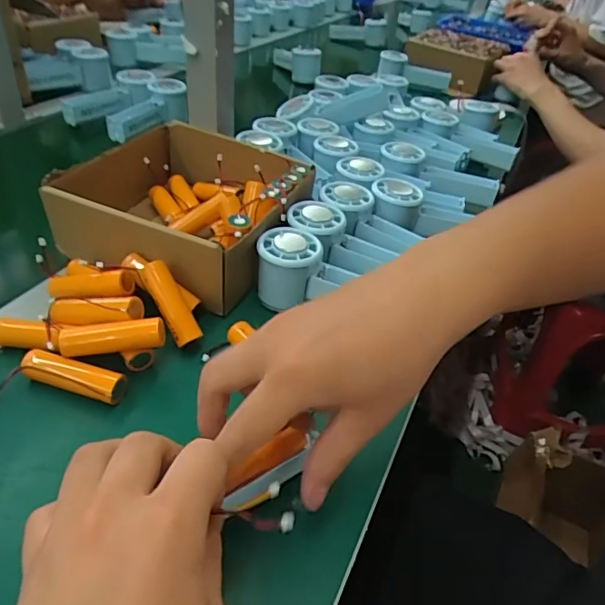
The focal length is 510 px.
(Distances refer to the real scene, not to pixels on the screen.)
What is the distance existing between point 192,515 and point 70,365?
0.663 ft

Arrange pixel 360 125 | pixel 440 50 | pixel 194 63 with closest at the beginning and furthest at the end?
1. pixel 194 63
2. pixel 360 125
3. pixel 440 50

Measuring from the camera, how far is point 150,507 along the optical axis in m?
0.20

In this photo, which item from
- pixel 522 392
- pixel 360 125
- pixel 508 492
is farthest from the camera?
pixel 522 392

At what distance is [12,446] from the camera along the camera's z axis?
33.1cm

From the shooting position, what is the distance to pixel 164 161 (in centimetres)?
59.3

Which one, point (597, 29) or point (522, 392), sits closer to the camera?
point (597, 29)

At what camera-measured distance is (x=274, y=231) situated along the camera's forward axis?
0.45 meters

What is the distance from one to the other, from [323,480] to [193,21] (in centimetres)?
44.8

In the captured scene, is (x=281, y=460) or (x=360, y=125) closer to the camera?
(x=281, y=460)

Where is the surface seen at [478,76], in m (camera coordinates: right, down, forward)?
(0.374, -0.480, 1.078)

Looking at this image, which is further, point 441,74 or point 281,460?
point 441,74

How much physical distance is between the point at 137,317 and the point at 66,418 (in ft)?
0.28

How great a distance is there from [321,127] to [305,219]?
9.80 inches

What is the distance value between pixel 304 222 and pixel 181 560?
330 millimetres

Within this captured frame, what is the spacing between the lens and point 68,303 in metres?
0.39

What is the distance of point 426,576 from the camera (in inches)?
18.82

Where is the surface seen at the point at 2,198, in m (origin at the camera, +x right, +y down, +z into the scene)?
(-0.461, -0.160, 0.778)

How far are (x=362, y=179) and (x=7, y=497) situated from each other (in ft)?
1.43

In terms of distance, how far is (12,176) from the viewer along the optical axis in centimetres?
76.6

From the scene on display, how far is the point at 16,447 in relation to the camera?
33.1 cm

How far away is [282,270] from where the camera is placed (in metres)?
0.43

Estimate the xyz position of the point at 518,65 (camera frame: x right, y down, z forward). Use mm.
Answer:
(452, -496, 1063)
